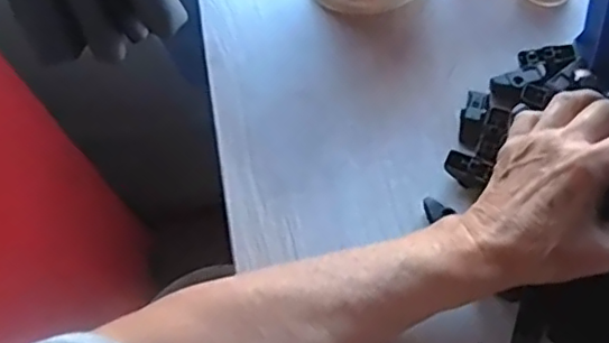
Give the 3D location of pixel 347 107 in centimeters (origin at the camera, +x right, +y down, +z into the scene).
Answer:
(3.6, -5.3, 54.5)

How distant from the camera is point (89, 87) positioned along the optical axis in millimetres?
1091

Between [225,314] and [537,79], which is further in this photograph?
[537,79]

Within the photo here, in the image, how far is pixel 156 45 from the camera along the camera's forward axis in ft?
3.558

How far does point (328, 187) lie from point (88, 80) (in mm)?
683

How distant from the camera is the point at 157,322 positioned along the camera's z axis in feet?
1.290

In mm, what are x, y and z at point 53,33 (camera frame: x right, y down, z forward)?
(-251, -144, 746)

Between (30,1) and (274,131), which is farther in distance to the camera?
(30,1)

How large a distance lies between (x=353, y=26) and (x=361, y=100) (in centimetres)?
8.3

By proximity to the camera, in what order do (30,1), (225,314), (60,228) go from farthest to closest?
(60,228) > (30,1) > (225,314)

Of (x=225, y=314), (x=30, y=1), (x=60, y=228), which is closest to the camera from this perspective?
(x=225, y=314)

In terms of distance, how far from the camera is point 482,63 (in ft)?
1.768

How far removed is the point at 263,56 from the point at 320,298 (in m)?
0.264

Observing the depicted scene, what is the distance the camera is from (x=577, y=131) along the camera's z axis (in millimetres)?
390

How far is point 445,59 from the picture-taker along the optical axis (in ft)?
1.793

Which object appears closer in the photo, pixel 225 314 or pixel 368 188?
pixel 225 314

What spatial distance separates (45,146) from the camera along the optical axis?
1.126 m

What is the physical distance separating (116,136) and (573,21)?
815 millimetres

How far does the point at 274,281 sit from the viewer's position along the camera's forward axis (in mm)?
403

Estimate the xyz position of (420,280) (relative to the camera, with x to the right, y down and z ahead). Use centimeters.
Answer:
(6.8, 6.4, 38.7)

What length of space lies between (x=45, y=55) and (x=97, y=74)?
1.069 ft

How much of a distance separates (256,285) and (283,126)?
6.93 inches

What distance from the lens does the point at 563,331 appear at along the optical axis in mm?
409
